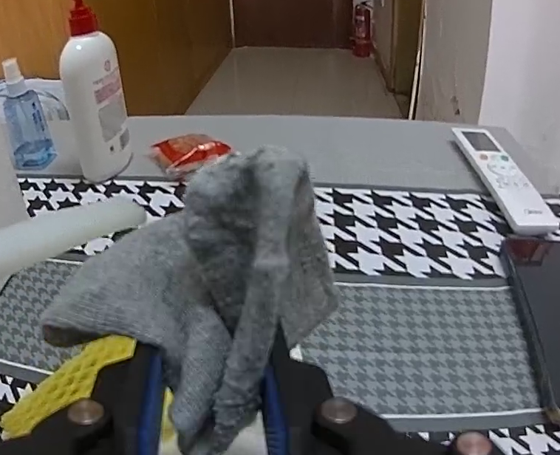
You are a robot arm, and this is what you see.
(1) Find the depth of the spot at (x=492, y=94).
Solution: 121.4 cm from the camera.
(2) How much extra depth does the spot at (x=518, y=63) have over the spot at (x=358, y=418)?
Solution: That's about 106.3 cm.
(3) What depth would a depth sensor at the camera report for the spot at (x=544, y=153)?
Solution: Looks like 129.5 cm.
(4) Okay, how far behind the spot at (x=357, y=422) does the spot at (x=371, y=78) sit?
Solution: That's about 293.4 cm.
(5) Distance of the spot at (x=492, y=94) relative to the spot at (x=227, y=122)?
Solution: It's about 101.7 cm.
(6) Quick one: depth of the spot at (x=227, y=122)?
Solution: About 53.5 cm from the camera.
